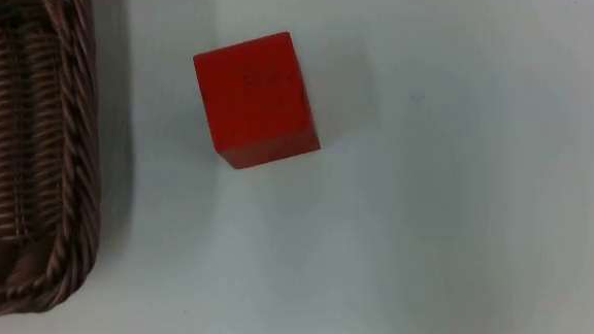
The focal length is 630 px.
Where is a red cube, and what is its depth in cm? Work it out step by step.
Location: (255, 97)
Endpoints: (240, 43), (271, 161)
Size in pixels = sqrt((271 - 240)^2 + (161 - 43)^2) = 122 px
Actual size ≈ 6.2 cm
Depth = focal length * actual size / size in pixels = 630 * 6.2 / 122 = 32.0 cm
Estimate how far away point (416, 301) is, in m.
0.336
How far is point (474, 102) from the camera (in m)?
0.343
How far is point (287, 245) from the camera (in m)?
0.344
